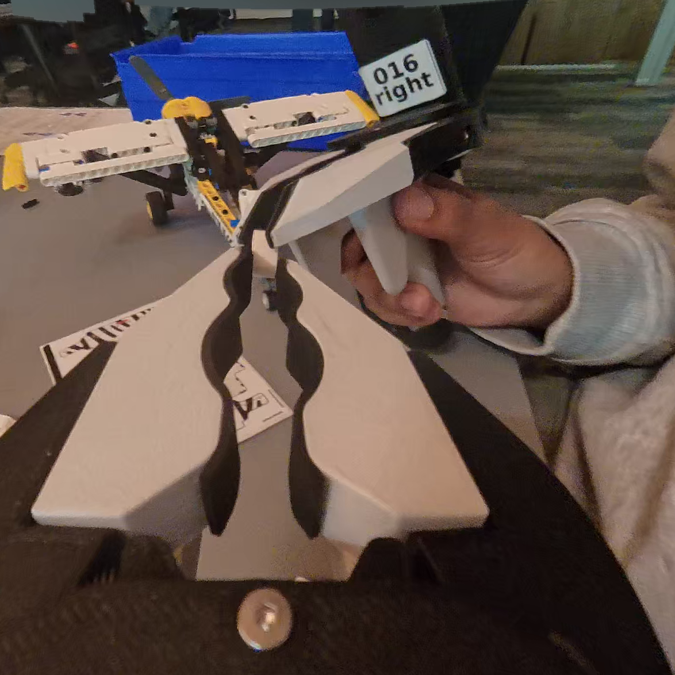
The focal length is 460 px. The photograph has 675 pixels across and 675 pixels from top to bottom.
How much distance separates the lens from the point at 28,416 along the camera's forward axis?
74mm

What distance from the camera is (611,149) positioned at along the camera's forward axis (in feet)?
8.502

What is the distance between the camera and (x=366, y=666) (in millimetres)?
50

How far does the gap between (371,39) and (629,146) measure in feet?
9.756

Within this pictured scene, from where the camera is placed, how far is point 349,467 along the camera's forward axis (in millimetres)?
74

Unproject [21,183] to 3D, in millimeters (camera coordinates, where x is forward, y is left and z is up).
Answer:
(275, 213, 104)

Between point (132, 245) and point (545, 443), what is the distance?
0.339 m

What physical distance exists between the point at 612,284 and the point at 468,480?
23.5cm

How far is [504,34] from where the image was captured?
2350 millimetres

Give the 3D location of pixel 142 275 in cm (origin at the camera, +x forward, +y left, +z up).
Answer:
(34.7, 15.8, 5.1)

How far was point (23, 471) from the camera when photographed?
6.5 cm

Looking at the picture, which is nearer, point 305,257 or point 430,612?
point 430,612

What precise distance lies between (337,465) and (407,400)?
20 mm

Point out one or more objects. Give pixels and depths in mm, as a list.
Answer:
- counter (56,259): 361 mm
- largely built plane (187,145): 324 mm

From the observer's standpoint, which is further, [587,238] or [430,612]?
[587,238]

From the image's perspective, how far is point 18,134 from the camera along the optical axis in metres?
0.594

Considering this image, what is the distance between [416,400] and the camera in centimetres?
8.7
